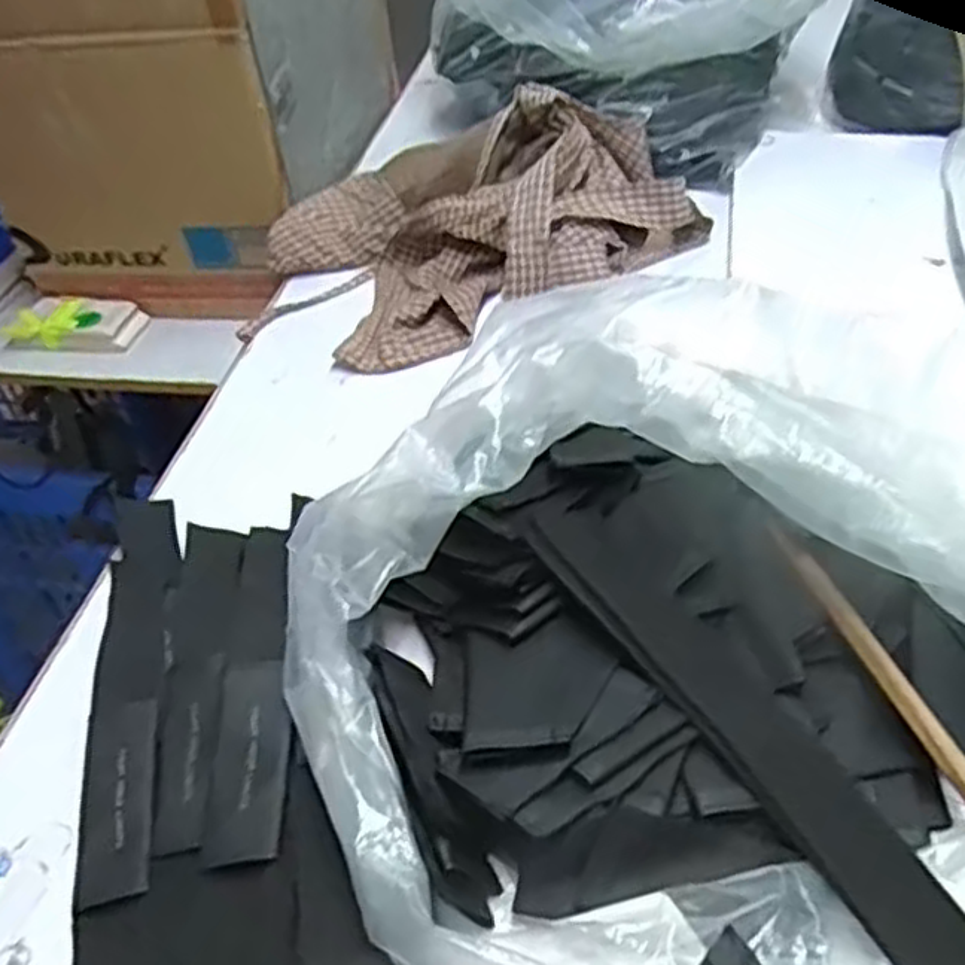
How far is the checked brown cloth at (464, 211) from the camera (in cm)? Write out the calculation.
Endpoints: (287, 277), (639, 121)
Actual size ≈ 33.8 cm
Size in pixels = √((639 - 287)² + (277 - 121)²) = 385 px
Focal length ≈ 960 px
Distance from the camera = focal length × actual size / size in pixels = 960 × 33.8 / 385 = 84.3 cm
